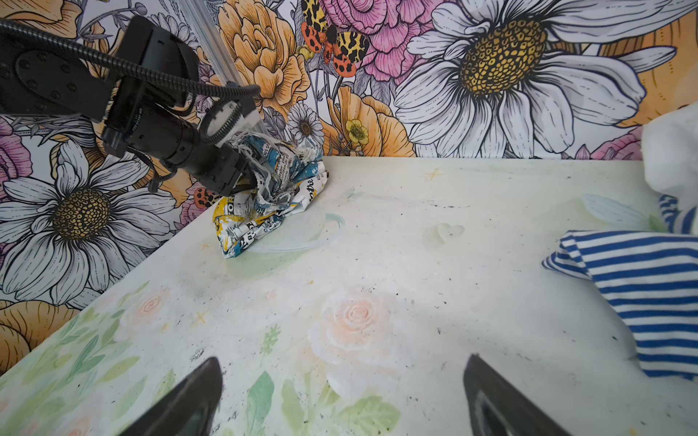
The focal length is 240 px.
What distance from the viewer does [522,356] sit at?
7.99 inches

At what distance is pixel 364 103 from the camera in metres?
0.507

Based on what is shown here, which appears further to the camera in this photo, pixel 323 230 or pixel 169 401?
pixel 323 230

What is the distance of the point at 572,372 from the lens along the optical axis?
0.187 m

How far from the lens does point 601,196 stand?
0.285 meters

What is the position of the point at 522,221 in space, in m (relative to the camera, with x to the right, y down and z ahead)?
(0.218, -0.010, 0.296)

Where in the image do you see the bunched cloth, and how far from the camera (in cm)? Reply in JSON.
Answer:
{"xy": [264, 204], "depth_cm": 44.7}

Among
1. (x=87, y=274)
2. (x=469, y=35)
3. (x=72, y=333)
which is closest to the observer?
(x=469, y=35)

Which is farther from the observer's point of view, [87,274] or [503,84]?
[87,274]

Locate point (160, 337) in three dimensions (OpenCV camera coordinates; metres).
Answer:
(-0.272, 0.150, 0.365)

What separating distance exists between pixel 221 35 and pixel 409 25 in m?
0.504

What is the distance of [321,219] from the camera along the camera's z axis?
1.436 ft

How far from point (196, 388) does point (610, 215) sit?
1.283 ft

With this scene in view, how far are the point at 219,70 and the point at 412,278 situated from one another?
0.711m

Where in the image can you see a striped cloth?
(642, 287)

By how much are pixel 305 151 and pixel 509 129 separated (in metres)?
0.381

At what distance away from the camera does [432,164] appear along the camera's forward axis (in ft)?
1.451

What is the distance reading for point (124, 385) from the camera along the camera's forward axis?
1.059ft

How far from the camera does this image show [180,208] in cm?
65.0
